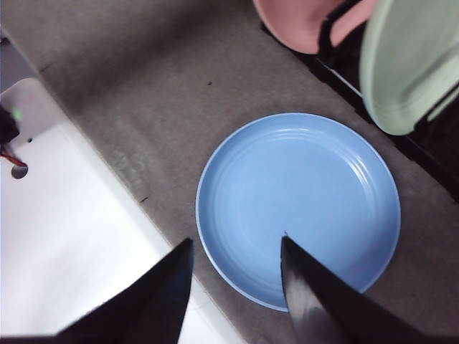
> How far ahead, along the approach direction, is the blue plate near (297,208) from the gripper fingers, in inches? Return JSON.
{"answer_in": 8}
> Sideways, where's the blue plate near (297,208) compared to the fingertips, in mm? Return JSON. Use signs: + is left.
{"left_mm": -66}
